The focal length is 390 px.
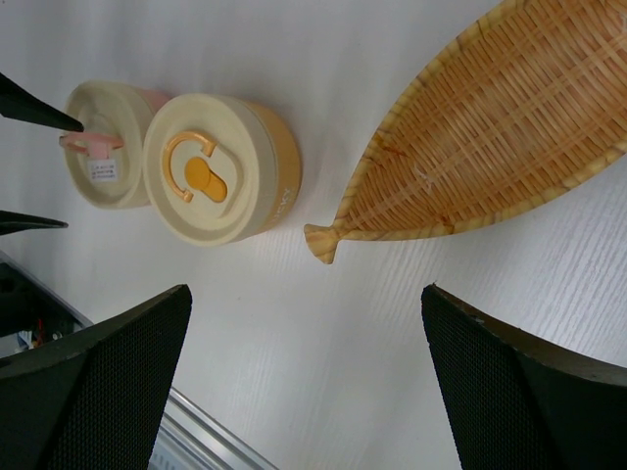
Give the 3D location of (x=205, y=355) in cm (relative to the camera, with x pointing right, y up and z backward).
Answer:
(-11.8, -12.8, -41.8)

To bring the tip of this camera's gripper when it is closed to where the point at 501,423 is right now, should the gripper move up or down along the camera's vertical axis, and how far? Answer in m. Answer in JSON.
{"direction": "down", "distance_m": 0.023}

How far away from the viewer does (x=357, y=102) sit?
28.8 cm

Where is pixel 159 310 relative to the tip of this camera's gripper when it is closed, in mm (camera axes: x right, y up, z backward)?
(-44, -2, 32)

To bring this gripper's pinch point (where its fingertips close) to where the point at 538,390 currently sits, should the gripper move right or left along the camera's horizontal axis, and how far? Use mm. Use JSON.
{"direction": "right", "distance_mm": 48}

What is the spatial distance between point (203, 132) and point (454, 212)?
7.37 inches

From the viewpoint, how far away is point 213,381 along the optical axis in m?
0.419

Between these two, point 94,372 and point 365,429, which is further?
point 365,429

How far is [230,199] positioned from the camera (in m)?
0.282

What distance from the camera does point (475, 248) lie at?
0.264m

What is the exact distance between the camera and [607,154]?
0.195 metres

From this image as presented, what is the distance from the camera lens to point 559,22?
0.690 ft

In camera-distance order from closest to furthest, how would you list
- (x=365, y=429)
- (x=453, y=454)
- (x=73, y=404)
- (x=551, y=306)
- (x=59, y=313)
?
1. (x=73, y=404)
2. (x=551, y=306)
3. (x=453, y=454)
4. (x=365, y=429)
5. (x=59, y=313)

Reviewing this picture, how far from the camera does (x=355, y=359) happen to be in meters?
0.326

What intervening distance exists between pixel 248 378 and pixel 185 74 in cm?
30.7

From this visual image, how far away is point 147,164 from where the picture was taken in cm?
31.2

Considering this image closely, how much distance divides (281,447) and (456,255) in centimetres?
26.6

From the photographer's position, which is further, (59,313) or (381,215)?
(59,313)

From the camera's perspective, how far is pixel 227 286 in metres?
0.384

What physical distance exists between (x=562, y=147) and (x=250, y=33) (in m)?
0.255

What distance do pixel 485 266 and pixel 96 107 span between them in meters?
0.351

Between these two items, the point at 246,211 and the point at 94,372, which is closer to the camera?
the point at 94,372

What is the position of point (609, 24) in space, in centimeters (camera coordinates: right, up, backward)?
(15.8, 11.4, -20.3)

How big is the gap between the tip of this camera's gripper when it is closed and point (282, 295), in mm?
208

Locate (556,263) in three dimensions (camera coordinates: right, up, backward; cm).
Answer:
(15.4, -1.6, -24.1)

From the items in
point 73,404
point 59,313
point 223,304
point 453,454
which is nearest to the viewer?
point 73,404

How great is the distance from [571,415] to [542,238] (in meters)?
0.208
